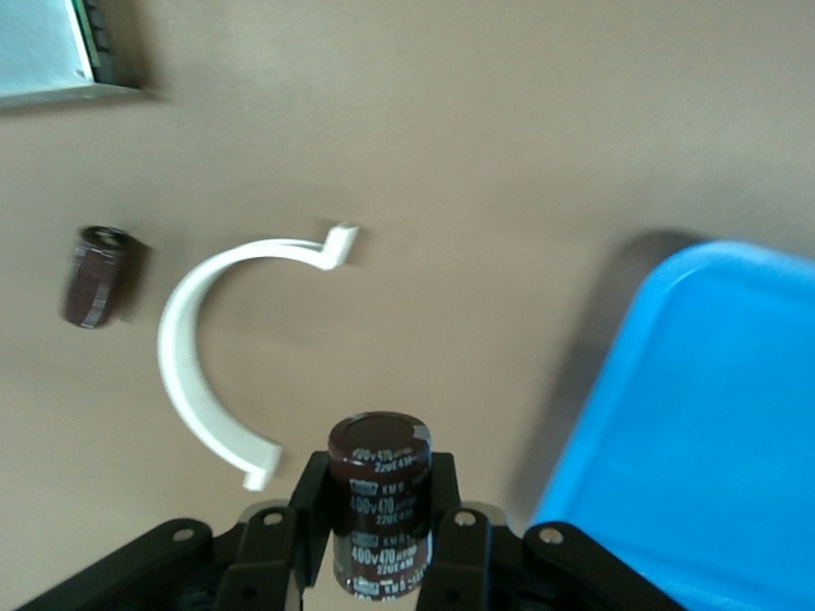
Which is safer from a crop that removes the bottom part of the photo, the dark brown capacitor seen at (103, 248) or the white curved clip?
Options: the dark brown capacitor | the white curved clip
the dark brown capacitor
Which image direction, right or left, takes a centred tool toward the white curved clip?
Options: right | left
left
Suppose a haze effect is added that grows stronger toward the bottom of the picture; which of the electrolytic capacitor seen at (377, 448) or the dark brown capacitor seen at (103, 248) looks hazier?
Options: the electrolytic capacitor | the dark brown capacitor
the electrolytic capacitor
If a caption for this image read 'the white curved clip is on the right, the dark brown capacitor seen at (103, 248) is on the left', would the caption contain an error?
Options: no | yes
no
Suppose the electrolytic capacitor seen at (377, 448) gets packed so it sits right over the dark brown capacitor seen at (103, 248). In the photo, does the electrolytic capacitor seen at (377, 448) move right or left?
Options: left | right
left
